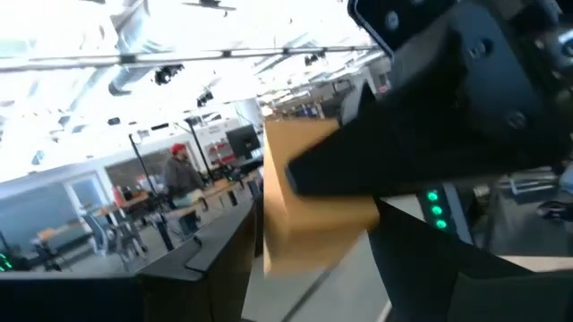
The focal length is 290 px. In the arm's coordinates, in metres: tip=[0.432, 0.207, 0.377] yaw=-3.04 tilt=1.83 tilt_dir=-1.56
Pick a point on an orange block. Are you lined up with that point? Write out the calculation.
Orange block: at (315, 226)
Spot straight below the gripper: (315, 213)
Gap right in the picture ~ -0.001 m
Gap up in the picture ~ -0.023 m
Picture right, in the arm's axes = (cos(yaw), sin(yaw)) = (cos(-3.04), sin(-3.04)) = (-0.995, -0.101)
Picture up, in the arm's axes = (-sin(yaw), cos(yaw)) = (0.101, -0.995)
Move = gap right * picture right + gap up * picture up = -0.001 * (-0.995, -0.101) + (-0.023) * (0.101, -0.995) = (-0.001, 0.023) m
Target = tip + move = (0.432, 0.207) + (-0.001, 0.023) = (0.431, 0.230) m
Distance to move = sqrt((-0.001)**2 + 0.023**2) = 0.023 m
Lined up (within 0.02 m)? 0.023 >= 0.02, so no
